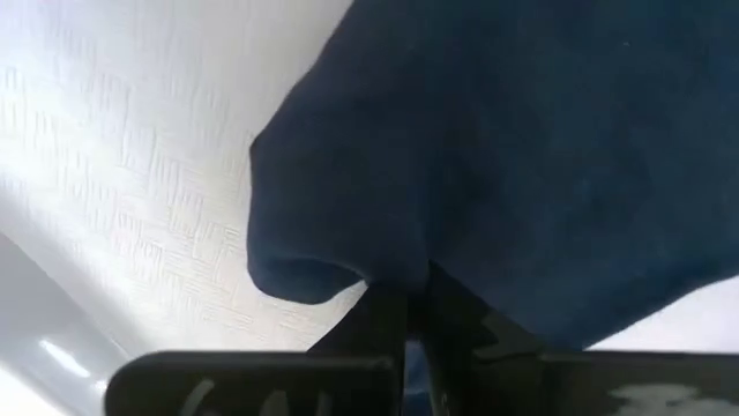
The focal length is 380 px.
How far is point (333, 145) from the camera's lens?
3.92 inches

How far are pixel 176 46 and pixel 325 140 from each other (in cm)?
4.1

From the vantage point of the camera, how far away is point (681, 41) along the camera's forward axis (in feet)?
0.285

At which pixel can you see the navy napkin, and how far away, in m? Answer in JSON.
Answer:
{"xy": [508, 151], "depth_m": 0.103}

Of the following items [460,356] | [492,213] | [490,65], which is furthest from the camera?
[492,213]

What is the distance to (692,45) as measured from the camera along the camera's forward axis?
87 millimetres

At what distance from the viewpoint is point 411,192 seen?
106 millimetres

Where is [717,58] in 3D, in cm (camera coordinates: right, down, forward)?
(8.2, -3.6, 8.8)

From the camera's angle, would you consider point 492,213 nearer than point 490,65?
No

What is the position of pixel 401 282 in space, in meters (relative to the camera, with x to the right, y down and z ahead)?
(0.007, 0.017, 0.089)

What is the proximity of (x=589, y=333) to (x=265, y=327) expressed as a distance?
112 millimetres

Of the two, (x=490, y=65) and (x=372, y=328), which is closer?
(x=372, y=328)

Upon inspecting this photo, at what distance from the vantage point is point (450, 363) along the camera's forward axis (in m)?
0.068

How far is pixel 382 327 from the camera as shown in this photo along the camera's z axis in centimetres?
6.7

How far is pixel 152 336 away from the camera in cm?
13.1

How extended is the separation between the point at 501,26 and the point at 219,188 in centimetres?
8.3

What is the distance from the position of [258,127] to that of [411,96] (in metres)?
0.040

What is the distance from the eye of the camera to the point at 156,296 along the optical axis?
0.403 ft
